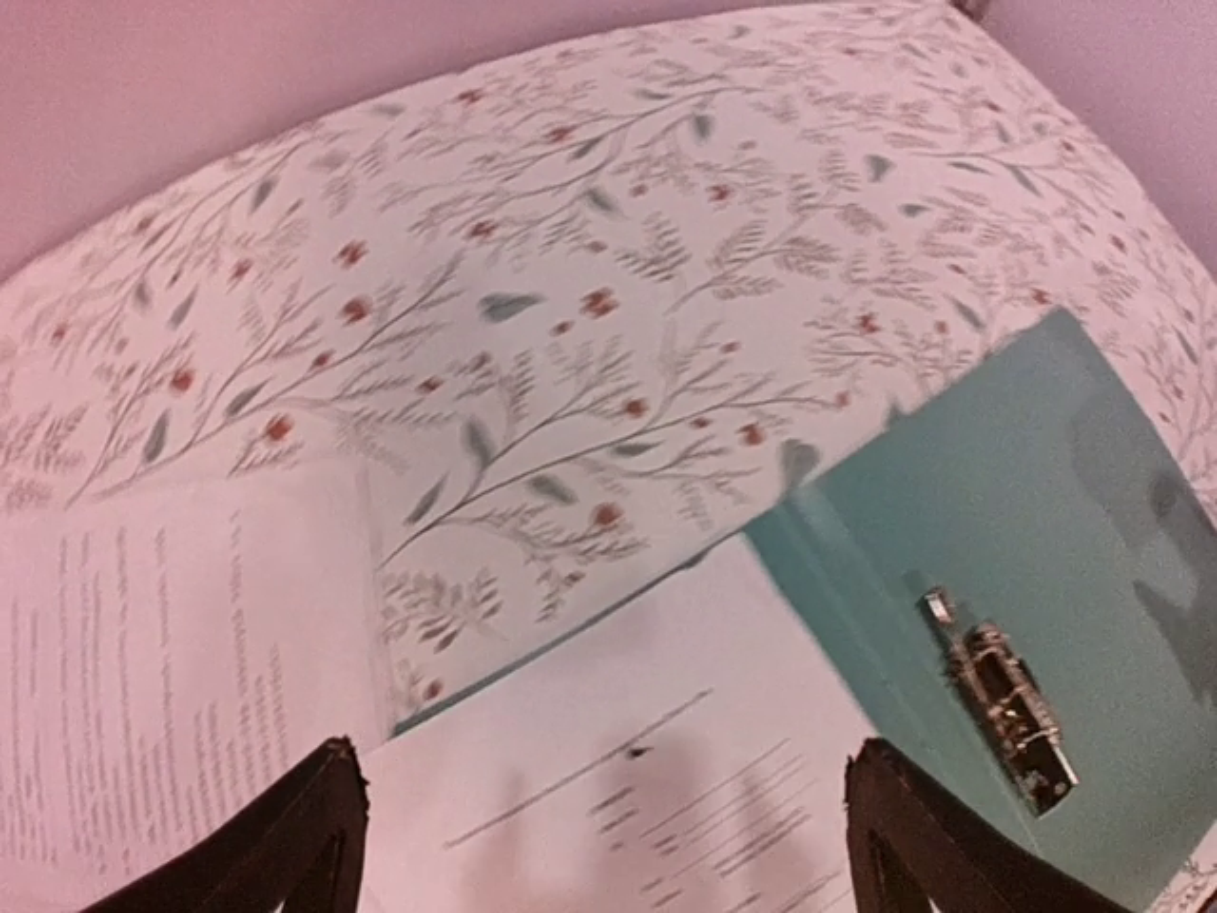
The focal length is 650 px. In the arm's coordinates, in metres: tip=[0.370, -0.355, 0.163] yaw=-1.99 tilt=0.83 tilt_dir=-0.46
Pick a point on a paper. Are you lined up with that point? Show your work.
Paper: at (656, 765)
Going straight down, the gripper lands at: (590, 736)
Error right in the picture ≈ 0.026 m
Error up in the picture ≈ -0.012 m
Picture right, in the arm's axes = (cos(yaw), sin(yaw)) = (cos(-1.99), sin(-1.99)) = (-0.407, -0.913)
Picture up, in the arm's axes = (-sin(yaw), cos(yaw)) = (0.913, -0.407)
Move = error right × picture right + error up × picture up = 0.026 × (-0.407, -0.913) + (-0.012) × (0.913, -0.407) = (-0.022, -0.019) m
Goal = tip + move = (0.370, -0.355) + (-0.022, -0.019) = (0.348, -0.374) m
Length of the move = √((-0.022)² + (-0.019)²) = 0.029 m
Lined up (within 0.02 m)? 0.029 ≥ 0.02, so no
